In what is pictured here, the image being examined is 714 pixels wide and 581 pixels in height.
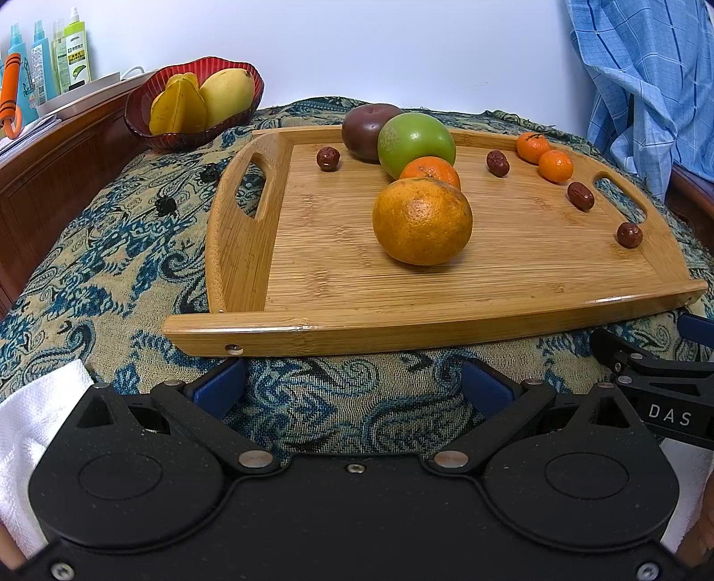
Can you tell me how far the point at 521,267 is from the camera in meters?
0.188

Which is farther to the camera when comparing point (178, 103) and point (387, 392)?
point (178, 103)

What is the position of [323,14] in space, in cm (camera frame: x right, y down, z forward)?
(-6.0, -51.2, 48.4)

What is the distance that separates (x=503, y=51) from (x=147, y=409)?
2.598 ft

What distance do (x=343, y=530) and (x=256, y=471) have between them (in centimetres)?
2.2

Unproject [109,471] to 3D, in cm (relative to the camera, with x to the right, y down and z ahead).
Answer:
(-4.9, 3.8, 4.5)

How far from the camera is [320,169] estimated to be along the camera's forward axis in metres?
0.273

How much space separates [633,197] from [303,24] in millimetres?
614

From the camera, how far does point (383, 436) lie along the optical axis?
0.128m

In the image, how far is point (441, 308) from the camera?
141mm

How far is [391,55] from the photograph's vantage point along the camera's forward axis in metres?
0.549

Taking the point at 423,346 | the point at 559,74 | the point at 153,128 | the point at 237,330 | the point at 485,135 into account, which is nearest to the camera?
the point at 237,330

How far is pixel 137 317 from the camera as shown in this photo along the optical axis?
165mm

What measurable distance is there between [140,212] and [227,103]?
0.693 ft

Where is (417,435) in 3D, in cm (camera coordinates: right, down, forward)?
(2.7, 6.6, 13.0)

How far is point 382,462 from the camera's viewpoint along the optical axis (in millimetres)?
60

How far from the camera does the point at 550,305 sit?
0.143 m

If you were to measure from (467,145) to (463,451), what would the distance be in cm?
33.9

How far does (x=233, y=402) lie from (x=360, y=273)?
95mm

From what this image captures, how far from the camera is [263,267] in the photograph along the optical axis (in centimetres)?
17.9

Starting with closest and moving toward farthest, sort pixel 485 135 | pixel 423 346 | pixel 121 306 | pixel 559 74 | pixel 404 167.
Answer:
pixel 423 346 < pixel 121 306 < pixel 404 167 < pixel 485 135 < pixel 559 74

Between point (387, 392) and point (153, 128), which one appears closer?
point (387, 392)

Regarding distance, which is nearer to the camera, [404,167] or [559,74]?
[404,167]
